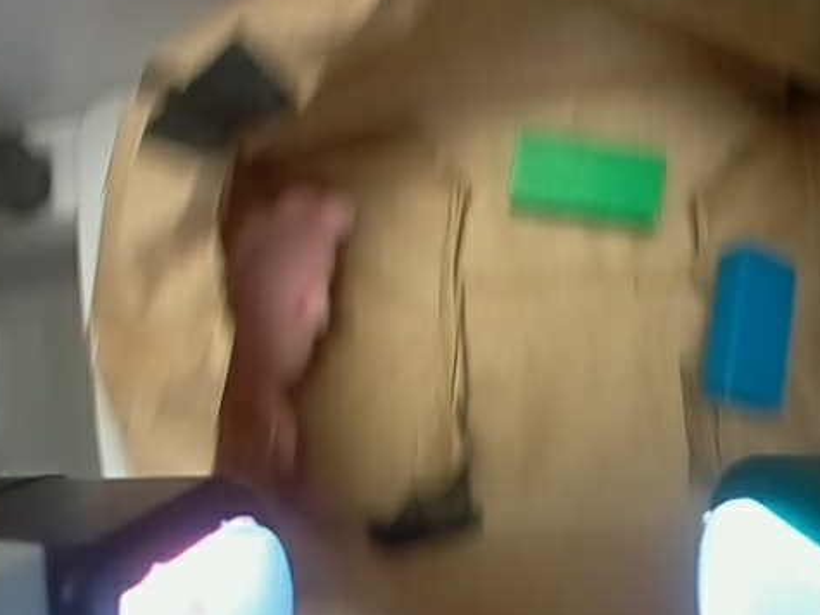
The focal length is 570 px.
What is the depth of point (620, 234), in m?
0.244
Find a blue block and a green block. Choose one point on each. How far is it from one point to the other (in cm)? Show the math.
Blue block: at (755, 282), depth ≈ 21.8 cm
Green block: at (575, 178), depth ≈ 23.2 cm
Gap in the image plane ≈ 8.0 cm
Depth gap = 23.2 - 21.8 = 1.4 cm
Distance = √(gap in the image plane² + depth gap²) = √(8.0² + 1.4²) = 8.1 cm
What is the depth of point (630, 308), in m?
0.243
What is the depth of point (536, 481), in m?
0.243
